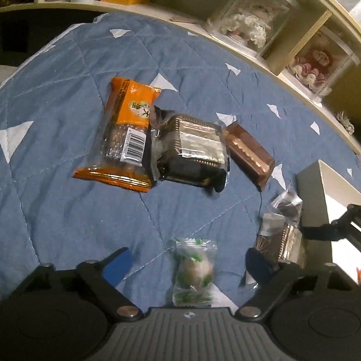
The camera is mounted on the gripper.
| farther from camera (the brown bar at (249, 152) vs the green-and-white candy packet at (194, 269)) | the brown bar |
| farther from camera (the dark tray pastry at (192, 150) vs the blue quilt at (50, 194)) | the dark tray pastry |
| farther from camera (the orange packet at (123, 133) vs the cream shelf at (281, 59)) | the cream shelf |
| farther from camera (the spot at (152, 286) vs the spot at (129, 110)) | the spot at (129, 110) |
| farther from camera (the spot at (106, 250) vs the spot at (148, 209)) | the spot at (148, 209) |
